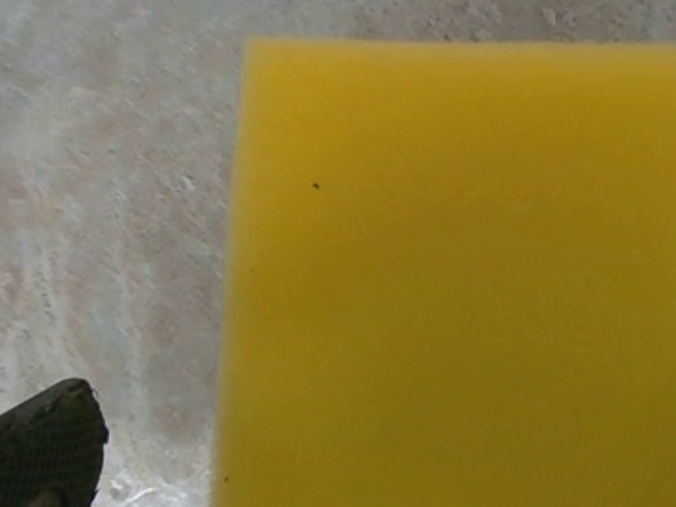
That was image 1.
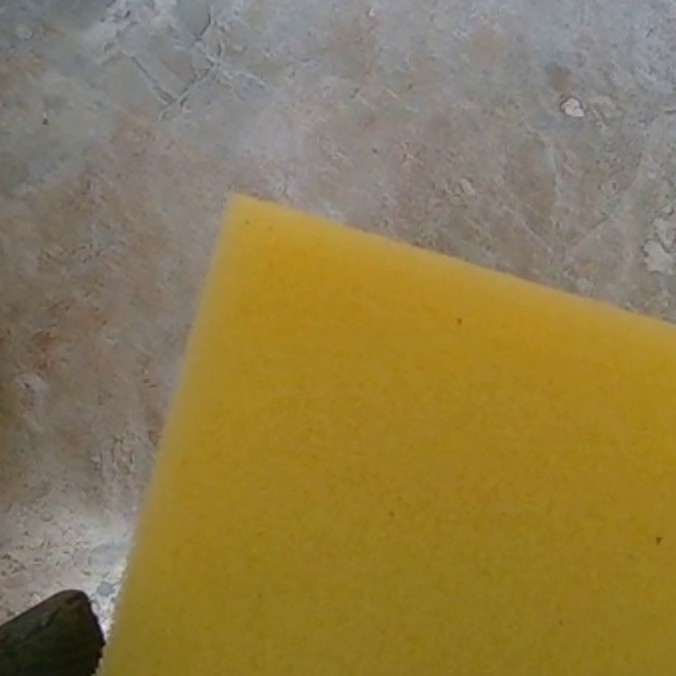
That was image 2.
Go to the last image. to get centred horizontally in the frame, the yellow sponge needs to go left.
